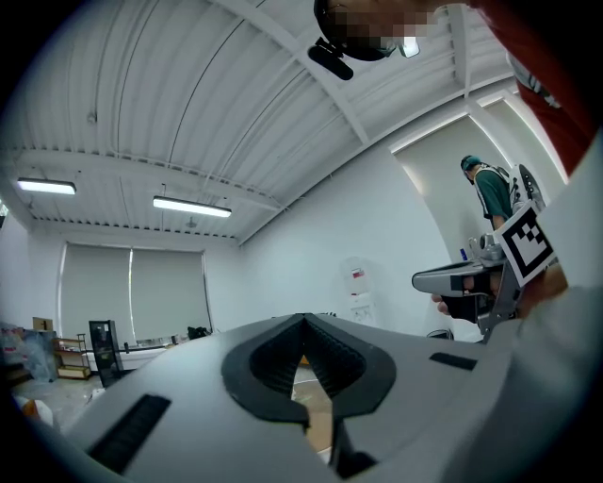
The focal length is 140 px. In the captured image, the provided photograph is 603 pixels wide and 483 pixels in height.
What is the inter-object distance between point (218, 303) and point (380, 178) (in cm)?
333.5

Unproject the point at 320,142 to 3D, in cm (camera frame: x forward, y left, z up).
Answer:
(149.0, -21.5, 119.6)

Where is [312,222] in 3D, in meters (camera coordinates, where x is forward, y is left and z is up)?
(2.011, -0.136, 0.299)

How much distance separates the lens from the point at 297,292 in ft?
6.908

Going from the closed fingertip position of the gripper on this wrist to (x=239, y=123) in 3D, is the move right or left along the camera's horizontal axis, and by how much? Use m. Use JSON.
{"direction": "left", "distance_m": 0.608}

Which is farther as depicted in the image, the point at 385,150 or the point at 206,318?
the point at 206,318

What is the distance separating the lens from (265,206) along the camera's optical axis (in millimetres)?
2084

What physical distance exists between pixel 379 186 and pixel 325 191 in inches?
28.00

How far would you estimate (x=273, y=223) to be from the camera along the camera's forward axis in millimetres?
2479

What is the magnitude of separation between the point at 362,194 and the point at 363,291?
1.122 metres

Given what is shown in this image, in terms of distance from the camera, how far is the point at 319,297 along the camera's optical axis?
1.876 meters

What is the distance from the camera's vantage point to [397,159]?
135.4 centimetres

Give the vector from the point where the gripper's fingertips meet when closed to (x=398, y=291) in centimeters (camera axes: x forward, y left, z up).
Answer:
(122.6, -102.4, -46.6)

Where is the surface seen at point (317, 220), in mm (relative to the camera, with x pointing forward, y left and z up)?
(1966, -199, 319)

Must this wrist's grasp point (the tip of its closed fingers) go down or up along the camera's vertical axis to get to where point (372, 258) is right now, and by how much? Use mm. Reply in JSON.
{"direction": "down", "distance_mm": 127}

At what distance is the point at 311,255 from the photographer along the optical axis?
199.0 centimetres

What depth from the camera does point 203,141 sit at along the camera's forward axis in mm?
1096

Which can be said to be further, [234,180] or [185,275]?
[185,275]

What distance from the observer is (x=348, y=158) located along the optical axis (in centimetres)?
159.8

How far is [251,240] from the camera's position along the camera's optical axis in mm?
2876

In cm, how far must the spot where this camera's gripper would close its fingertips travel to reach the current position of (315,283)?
190.1

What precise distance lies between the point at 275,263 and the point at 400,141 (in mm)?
2519

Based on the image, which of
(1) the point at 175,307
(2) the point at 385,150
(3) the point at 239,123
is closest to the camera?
(3) the point at 239,123

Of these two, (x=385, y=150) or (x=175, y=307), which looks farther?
(x=175, y=307)

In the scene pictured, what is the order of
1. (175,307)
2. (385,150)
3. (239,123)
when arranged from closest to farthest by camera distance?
(239,123) < (385,150) < (175,307)

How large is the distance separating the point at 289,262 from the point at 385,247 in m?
1.388

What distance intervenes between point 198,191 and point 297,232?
1.466 meters
